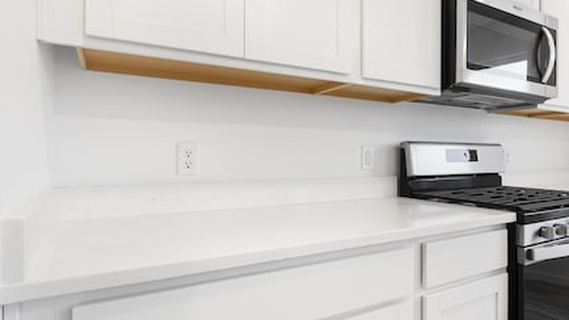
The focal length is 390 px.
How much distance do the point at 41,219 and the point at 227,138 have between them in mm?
714

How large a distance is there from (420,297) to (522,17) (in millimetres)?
1448

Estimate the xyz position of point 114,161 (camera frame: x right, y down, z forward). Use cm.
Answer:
(-55, 0, 140)

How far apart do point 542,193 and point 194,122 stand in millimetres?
1665

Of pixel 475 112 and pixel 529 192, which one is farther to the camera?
pixel 475 112

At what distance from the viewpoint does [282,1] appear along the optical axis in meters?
1.31

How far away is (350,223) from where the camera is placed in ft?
4.04

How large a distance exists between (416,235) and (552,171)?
6.99 ft

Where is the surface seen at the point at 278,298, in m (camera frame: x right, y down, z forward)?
(-0.01, 0.33, 0.97)

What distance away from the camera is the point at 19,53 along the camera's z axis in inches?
35.1

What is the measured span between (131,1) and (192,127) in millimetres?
499

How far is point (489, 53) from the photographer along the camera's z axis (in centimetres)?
166

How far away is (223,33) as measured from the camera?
1.24 m

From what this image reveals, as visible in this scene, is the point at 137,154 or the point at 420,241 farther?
the point at 137,154

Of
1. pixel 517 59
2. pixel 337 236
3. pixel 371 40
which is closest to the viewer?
pixel 337 236

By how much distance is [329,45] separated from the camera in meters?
1.40

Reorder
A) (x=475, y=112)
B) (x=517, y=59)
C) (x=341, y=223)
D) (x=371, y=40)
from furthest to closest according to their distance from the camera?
1. (x=475, y=112)
2. (x=517, y=59)
3. (x=371, y=40)
4. (x=341, y=223)

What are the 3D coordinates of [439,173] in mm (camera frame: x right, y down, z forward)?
(785, 70, 1908)

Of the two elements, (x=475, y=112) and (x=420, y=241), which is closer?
(x=420, y=241)

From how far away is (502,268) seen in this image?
138cm

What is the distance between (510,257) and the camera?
4.57 feet

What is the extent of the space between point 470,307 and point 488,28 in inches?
46.8

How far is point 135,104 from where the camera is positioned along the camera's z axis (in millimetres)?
1435
